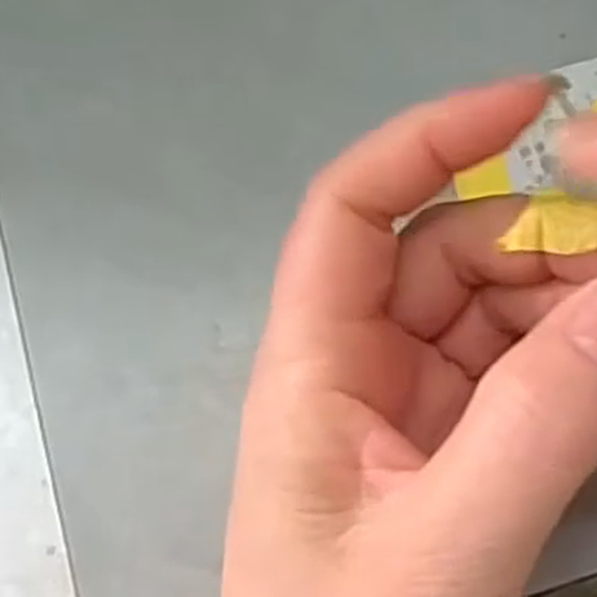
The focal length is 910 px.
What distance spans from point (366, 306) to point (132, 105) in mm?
113

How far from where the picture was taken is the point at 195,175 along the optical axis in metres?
0.248

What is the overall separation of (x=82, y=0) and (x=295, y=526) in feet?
0.561

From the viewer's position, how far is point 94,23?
0.262 m

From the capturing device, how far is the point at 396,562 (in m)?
0.153

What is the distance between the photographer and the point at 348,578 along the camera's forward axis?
15.7 centimetres

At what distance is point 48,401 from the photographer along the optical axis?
0.248 metres

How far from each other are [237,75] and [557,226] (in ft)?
0.373

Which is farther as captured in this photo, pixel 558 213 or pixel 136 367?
pixel 136 367

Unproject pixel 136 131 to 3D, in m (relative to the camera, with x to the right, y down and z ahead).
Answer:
(-0.043, -0.046, 0.253)

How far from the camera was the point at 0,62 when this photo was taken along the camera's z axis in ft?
0.871

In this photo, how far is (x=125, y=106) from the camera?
255 mm

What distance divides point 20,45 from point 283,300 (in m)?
0.139

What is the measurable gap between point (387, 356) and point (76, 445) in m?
0.103

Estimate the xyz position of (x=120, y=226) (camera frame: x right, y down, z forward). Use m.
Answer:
(-0.047, -0.019, 0.250)

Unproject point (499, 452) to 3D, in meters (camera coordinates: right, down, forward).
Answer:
(0.032, 0.024, 0.143)

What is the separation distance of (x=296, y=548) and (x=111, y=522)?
9.1 centimetres

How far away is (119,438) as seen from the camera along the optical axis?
244 millimetres

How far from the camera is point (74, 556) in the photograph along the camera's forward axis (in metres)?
0.241
